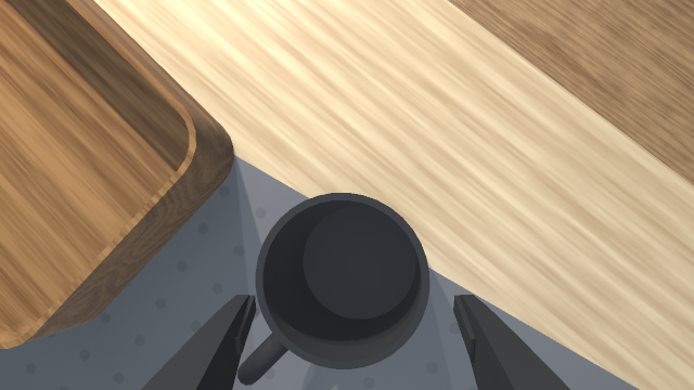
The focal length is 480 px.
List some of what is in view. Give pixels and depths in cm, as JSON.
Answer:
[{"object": "bin", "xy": [89, 164], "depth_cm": 28.2}, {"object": "mug", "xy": [338, 285], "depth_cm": 26.1}]

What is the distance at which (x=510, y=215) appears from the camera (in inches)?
10.11

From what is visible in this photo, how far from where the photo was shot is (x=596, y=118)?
25.4cm

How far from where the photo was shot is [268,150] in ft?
0.899

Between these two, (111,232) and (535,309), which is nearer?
(535,309)

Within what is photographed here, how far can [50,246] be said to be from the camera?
0.928ft

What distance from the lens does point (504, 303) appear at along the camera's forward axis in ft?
0.836

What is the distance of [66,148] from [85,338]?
0.369 feet

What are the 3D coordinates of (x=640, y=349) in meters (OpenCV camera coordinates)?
(0.151, 0.080, 0.246)

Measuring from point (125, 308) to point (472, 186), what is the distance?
21.0cm

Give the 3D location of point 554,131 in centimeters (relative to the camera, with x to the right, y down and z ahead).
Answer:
(11.1, -3.4, 25.6)

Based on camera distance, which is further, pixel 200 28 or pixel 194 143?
pixel 200 28

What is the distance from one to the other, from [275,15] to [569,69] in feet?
3.299

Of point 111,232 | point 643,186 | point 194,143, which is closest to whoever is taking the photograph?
point 194,143

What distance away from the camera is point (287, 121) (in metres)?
0.274

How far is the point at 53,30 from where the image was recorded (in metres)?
0.289

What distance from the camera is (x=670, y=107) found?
106.8cm
